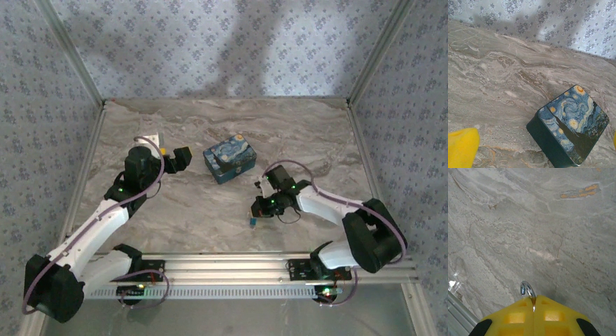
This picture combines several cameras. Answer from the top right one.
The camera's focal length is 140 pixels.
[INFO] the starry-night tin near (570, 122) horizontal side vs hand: Right
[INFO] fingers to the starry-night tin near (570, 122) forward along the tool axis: 0.158m
